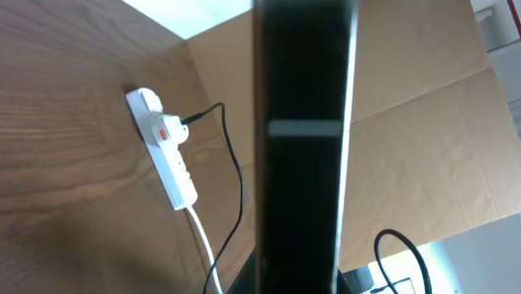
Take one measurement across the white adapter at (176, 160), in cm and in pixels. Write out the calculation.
Physical size ≈ 20.5 cm
Opposite edges: (145, 87), (194, 201)
Apparent size = √((194 - 145)² + (201 - 87)²) = 124 px
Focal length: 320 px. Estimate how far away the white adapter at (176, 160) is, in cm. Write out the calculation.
Depth = focal length · physical size / apparent size = 320 · 20.5 / 124 = 52.9 cm
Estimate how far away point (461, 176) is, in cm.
87.1
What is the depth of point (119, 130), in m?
0.450
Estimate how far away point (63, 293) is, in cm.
27.6
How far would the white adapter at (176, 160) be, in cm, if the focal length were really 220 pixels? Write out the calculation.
Depth = focal length · physical size / apparent size = 220 · 20.5 / 124 = 36.4 cm
